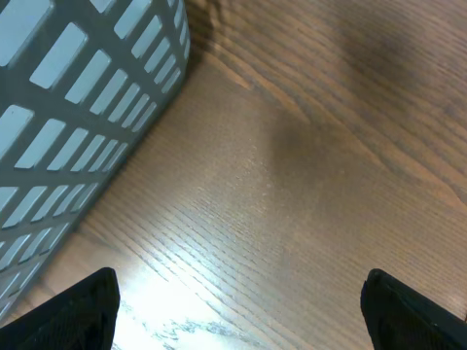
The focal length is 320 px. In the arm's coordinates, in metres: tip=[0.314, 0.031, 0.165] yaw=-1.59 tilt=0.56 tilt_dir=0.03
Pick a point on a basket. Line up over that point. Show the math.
Basket: pixel (12, 116)
Where the gripper would land: (241, 235)
Gap right in the image ≈ -0.081 m
Gap up in the image ≈ 0.056 m
Image right, in the arm's axes = (cos(yaw), sin(yaw)) = (cos(-1.59), sin(-1.59)) = (-0.019, -1.000)
Image up, in the arm's axes = (-sin(yaw), cos(yaw)) = (1.000, -0.019)
Move = gap right × image right + gap up × image up = -0.081 × (-0.019, -1.000) + 0.056 × (1.000, -0.019) = (0.058, 0.080) m
New position = tip + move = (0.314, 0.031) + (0.058, 0.080) = (0.372, 0.111) m
Length of the move = √(0.058² + 0.080²) = 0.099 m
Lined up to begin with (within 0.02 m)? 0.099 ≥ 0.02, so no
